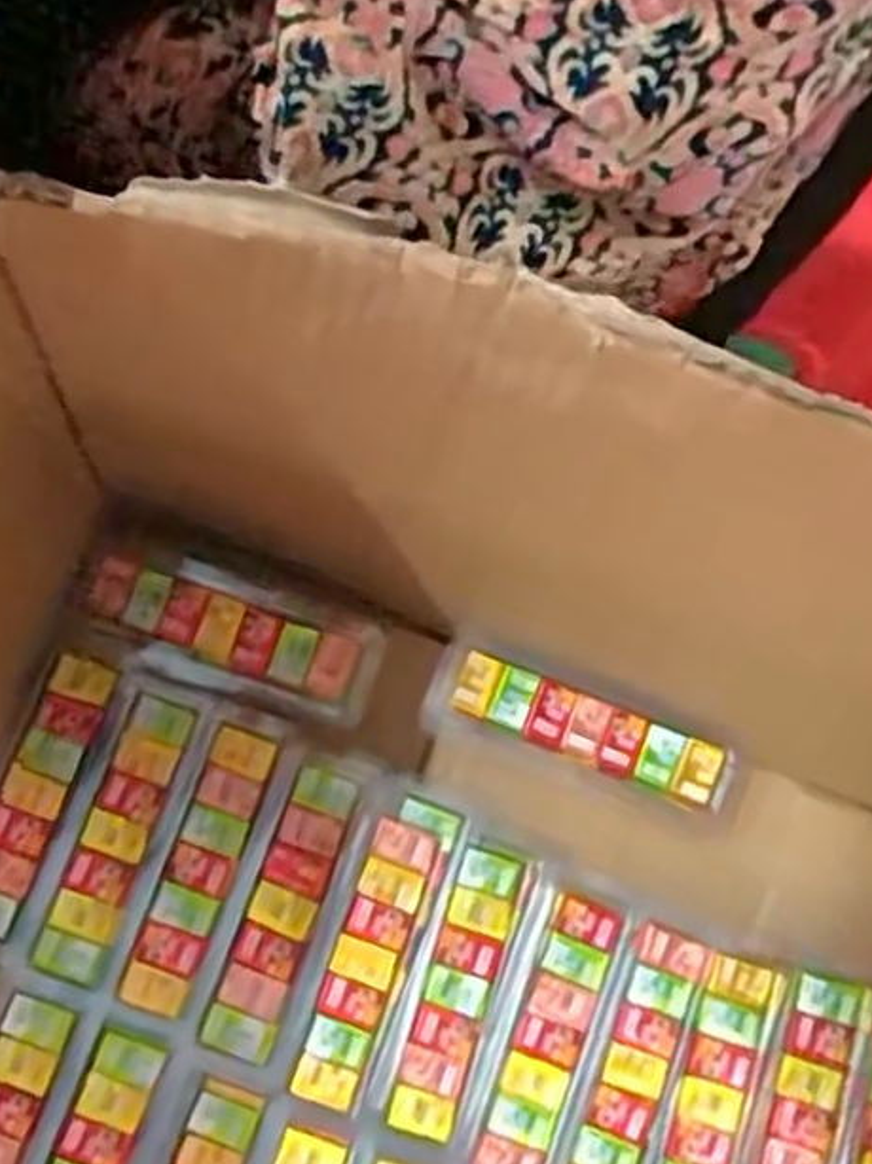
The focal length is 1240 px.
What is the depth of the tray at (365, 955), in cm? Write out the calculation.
Opposite edges: (430, 801), (319, 1105)
Real size ≈ 13.7 cm
Size in pixels = √((430 − 319)² + (1105 − 801)²) = 324 px
Distance = focal length × real size ÷ size in pixels = 1240 × 13.7 ÷ 324 = 52.4 cm
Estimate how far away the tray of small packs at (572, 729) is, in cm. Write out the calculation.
Opposite edges: (453, 674), (727, 785)
Real size ≈ 13.4 cm
Size in pixels = √((727 − 453)² + (785 − 674)²) = 296 px
Distance = focal length × real size ÷ size in pixels = 1240 × 13.4 ÷ 296 = 56.1 cm
